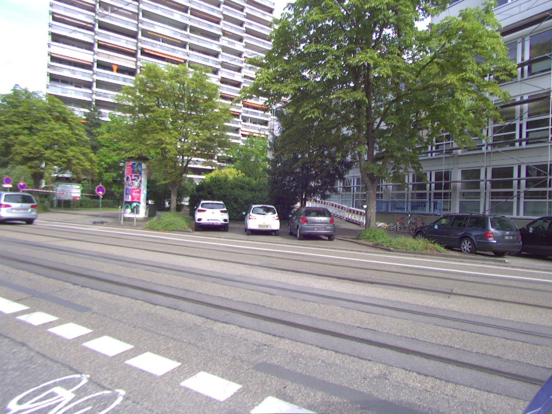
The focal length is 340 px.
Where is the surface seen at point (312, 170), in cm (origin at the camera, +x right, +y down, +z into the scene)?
(223, -216, 2084)

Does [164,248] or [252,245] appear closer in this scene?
[164,248]

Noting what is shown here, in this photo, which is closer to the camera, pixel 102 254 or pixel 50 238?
pixel 102 254

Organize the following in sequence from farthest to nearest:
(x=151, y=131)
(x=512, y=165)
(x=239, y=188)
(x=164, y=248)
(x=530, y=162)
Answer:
(x=239, y=188) > (x=151, y=131) > (x=512, y=165) > (x=530, y=162) > (x=164, y=248)

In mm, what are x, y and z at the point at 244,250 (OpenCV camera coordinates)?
(-1025, 1368, 11163)

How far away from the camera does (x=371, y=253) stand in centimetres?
1172

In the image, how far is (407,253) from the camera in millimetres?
11549

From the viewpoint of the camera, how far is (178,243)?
12.8 meters

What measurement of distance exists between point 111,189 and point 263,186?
24.6m

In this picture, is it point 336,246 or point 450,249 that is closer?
point 450,249

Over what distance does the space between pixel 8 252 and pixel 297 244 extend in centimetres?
908

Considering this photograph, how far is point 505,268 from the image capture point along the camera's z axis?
907 centimetres

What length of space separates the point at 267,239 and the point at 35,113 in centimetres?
2860

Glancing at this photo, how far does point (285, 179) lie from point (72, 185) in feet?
108

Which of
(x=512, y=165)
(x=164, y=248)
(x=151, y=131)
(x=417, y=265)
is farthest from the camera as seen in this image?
(x=151, y=131)

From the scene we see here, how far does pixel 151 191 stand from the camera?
29.4 m

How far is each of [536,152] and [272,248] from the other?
1560cm

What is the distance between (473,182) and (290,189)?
473 inches

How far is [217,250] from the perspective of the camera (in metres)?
10.9

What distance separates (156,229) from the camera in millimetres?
18319

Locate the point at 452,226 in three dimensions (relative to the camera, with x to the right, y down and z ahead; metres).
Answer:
(6.71, 0.72, 12.77)

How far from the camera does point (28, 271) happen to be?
703 centimetres

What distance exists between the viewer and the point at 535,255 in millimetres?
13011
